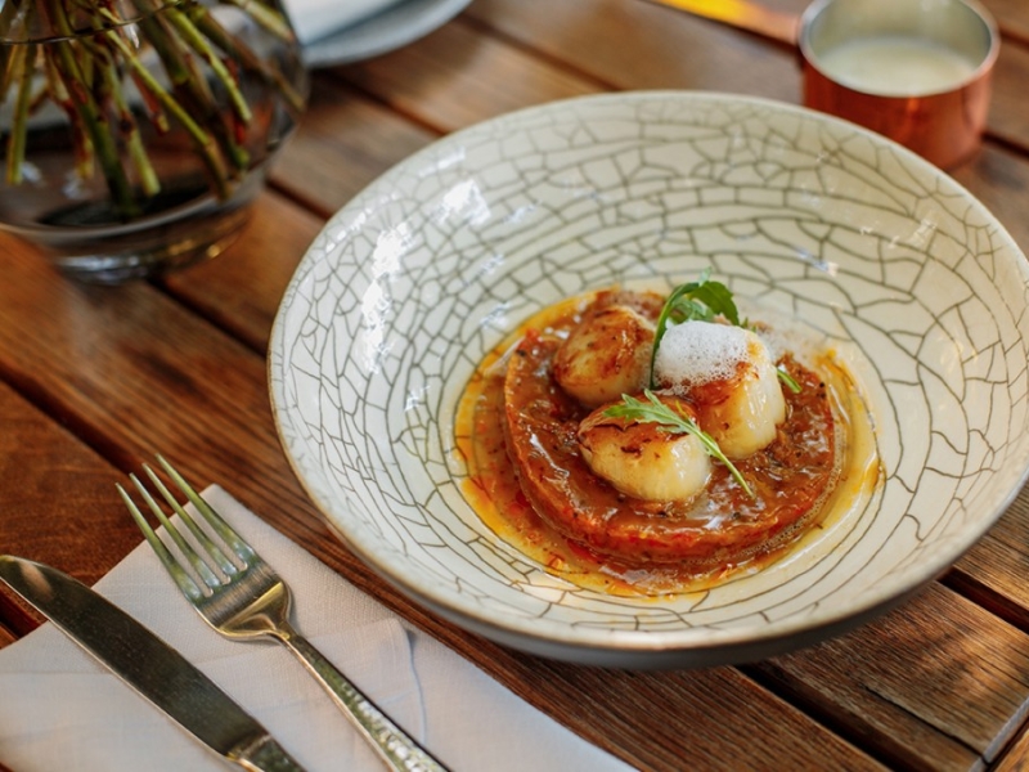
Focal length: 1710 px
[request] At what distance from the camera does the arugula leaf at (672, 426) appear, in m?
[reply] 0.505 m
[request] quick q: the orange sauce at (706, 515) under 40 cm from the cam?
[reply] No
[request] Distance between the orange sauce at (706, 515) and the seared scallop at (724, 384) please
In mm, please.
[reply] 40 mm
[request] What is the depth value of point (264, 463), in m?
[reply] 0.568 m
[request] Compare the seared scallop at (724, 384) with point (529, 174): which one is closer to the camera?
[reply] The seared scallop at (724, 384)
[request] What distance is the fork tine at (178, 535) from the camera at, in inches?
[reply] 20.2 in
